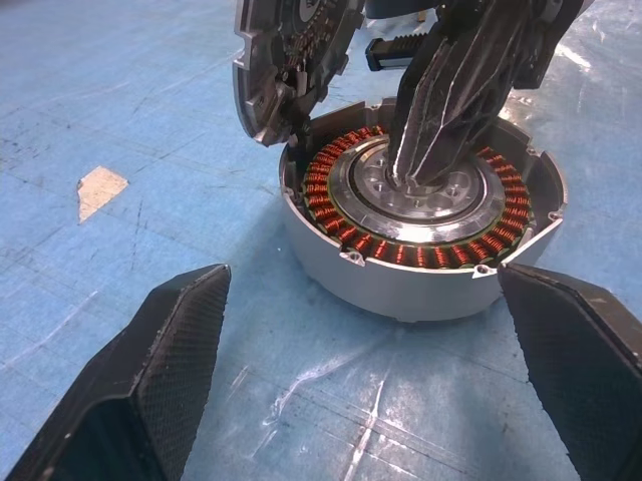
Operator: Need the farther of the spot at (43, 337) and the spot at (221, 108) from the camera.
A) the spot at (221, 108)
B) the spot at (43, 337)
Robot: A
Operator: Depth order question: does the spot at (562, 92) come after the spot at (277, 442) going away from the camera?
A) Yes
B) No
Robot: A
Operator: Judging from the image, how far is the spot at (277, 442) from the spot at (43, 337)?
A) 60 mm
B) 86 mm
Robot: B
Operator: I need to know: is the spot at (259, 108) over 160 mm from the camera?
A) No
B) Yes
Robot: A
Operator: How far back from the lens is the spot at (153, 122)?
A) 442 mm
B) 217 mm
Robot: B
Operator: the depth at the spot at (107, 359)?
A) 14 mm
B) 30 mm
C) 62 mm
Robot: C
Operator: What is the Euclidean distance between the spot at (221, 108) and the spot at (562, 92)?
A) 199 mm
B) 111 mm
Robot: A
